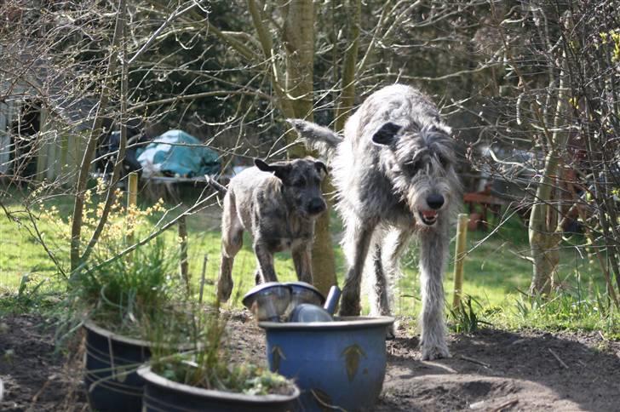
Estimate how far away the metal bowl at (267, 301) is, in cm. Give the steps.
Opposite edges: (242, 301), (291, 301)
Physical span ≈ 28.2 cm
Span in the image = 291 - 242 = 49 px
Focal length ≈ 900 px
Depth = focal length * physical span / span in the image = 900 * 28.2 / 49 = 518.0 cm
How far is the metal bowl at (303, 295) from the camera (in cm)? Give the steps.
Opposite edges: (291, 297), (326, 298)
Physical span ≈ 20.7 cm
Span in the image = sqrt((326 - 291)^2 + (298 - 297)^2) = 35 px
Depth = focal length * physical span / span in the image = 900 * 20.7 / 35 = 532.3 cm
